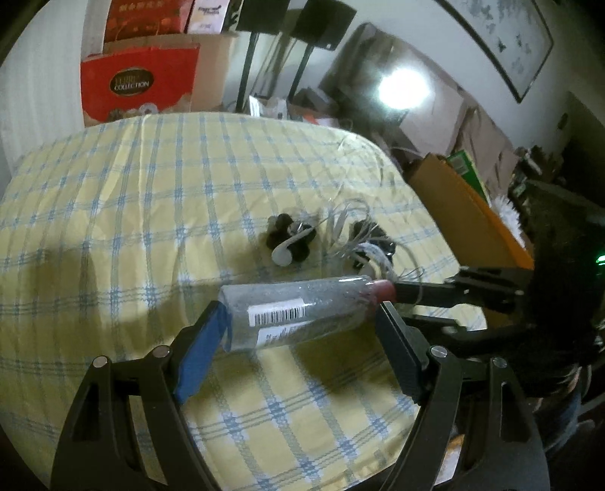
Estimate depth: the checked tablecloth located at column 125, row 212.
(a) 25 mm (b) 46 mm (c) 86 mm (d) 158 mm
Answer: (d)
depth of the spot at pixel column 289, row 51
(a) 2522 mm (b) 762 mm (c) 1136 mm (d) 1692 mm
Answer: (b)
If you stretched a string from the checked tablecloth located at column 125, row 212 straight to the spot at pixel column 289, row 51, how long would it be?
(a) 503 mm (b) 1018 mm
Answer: (b)
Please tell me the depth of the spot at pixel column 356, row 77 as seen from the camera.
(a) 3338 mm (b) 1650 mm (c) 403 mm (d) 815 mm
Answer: (d)
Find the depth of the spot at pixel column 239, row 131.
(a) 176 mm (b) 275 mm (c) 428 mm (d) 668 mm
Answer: (b)
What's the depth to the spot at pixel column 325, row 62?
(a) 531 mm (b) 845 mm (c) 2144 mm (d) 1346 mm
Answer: (b)
